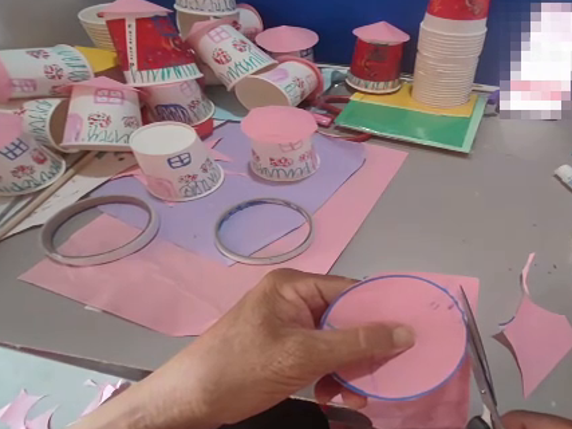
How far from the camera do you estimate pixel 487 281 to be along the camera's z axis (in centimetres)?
32.7

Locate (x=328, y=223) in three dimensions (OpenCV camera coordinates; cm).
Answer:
(4.0, 1.1, 38.8)

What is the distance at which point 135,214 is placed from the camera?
1.353 feet

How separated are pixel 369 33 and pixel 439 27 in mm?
81

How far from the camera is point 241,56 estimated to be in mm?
433

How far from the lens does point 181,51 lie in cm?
42.5

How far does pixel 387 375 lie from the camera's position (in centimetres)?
21.3

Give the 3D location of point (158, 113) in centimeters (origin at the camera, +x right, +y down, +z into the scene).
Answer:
(-12.7, -14.1, 47.1)

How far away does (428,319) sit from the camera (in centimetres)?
21.6

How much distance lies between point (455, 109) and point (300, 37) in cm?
21.6

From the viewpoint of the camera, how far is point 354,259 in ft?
1.18

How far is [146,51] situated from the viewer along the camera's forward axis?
0.41 m

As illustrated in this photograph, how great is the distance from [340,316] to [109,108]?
32.6 centimetres

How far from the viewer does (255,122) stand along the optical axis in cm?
37.9

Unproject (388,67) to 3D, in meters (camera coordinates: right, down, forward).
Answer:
(0.121, -0.232, 0.474)

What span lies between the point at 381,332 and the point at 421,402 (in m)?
0.11
